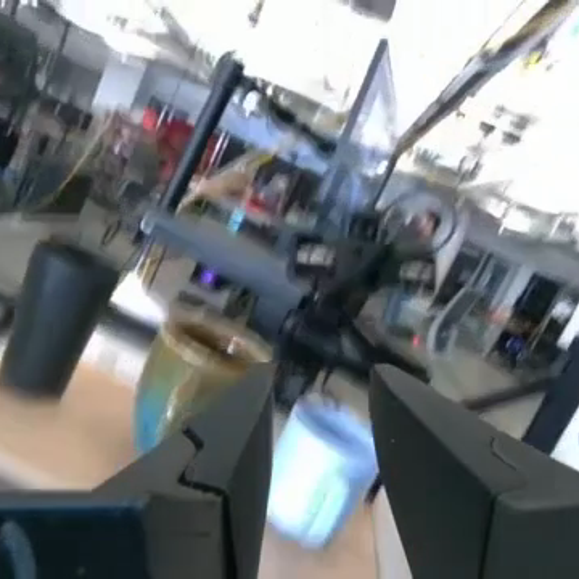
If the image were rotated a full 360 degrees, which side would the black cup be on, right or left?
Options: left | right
left
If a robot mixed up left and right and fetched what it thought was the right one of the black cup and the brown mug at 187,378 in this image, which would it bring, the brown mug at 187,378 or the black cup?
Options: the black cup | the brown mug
the black cup
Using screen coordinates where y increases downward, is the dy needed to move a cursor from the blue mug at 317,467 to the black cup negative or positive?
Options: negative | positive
negative
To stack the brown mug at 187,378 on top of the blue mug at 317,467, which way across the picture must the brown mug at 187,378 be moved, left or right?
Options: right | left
right
